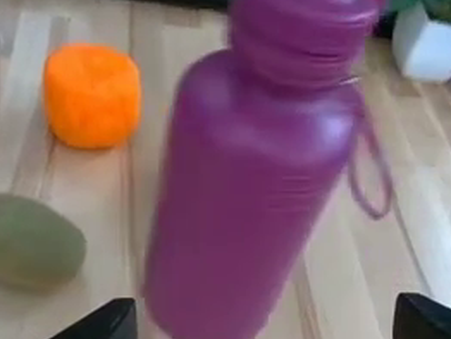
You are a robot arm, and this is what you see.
Operator: Looking from the bottom of the picture upward, is the green kiwi seen earlier than the bottle at <271, 123>?
Robot: yes
Operator: Using a depth slice that isolates whichever of the green kiwi and the bottle at <271, 123> is nearer, would the slice contain the bottle at <271, 123>?
Robot: yes
Operator: One statement says the green kiwi is right of the image centre; another says it is left. Which should be accepted, the second or the first?
Robot: the second
Operator: A crop window is centered on the orange fruit at <92, 73>. To re-center it on the green kiwi, which way should it slide, left or right?
Robot: left
Operator: If a spotlight crossed the photo starting at the right edge, would it light the orange fruit at <92, 73> before or after lighting the centre?
Robot: after
Operator: Would the green kiwi lead if the green kiwi and the bottle at <271, 123> got reeled in toward the camera together?
Robot: no
